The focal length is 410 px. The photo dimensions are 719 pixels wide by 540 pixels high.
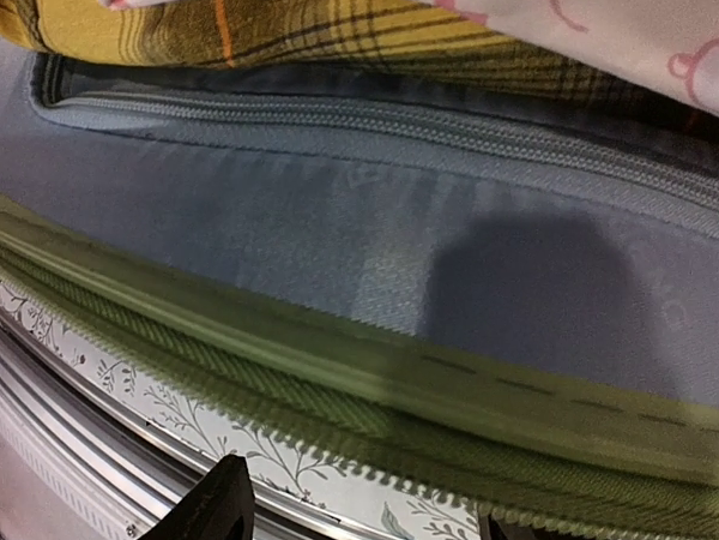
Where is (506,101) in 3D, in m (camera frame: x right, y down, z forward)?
(0.033, -0.038, 0.083)

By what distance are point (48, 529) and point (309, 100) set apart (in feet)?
1.863

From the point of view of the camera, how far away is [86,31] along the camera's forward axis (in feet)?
0.260

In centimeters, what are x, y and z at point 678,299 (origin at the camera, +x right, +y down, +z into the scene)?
(6.0, 0.6, 6.0)

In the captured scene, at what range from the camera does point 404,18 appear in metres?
0.063

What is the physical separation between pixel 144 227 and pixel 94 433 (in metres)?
0.271

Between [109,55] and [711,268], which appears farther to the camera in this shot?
[109,55]

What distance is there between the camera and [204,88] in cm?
9.6

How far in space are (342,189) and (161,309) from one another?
0.041 metres

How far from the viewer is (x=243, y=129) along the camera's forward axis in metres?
0.087

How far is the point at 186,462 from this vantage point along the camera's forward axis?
8.86 inches

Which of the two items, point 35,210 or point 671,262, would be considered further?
point 35,210

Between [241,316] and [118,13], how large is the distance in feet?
0.266

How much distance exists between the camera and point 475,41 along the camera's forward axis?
0.208 feet

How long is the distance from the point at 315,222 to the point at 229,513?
6.8 centimetres

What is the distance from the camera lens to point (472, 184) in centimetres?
7.6

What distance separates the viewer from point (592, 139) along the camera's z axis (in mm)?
77

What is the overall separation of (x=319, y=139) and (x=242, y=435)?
0.177 metres

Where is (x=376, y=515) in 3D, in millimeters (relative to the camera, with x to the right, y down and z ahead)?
(9, 126, 184)

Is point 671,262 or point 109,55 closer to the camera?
point 671,262

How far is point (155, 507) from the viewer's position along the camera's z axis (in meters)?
0.239
